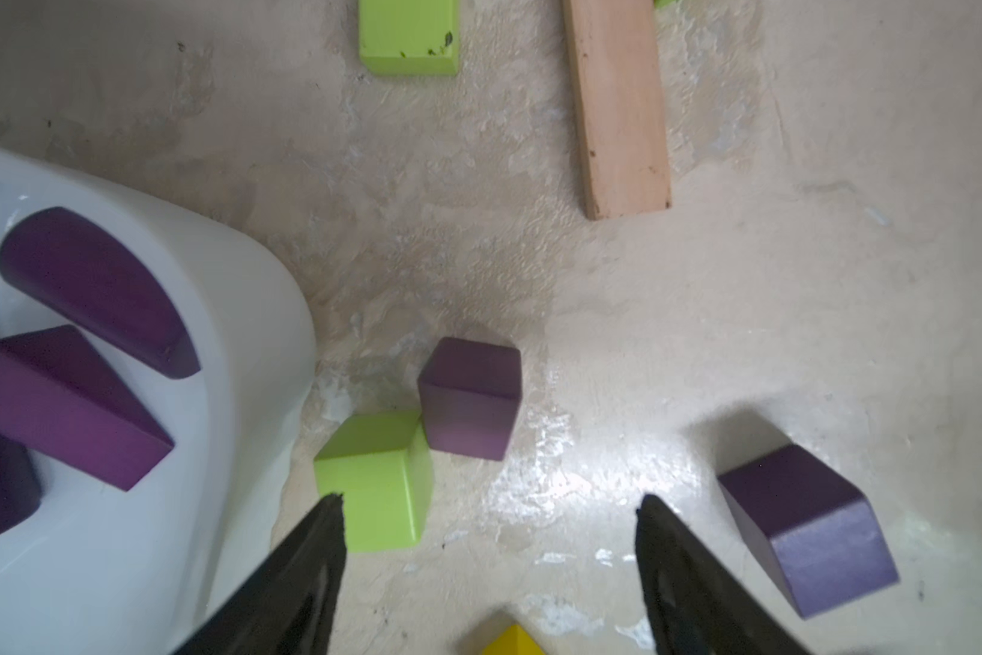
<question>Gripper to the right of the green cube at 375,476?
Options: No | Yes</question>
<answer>Yes</answer>
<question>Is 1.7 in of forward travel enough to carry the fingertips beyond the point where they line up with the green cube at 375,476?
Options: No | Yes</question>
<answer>Yes</answer>
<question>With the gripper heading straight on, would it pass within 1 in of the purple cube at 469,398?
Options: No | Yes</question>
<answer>Yes</answer>
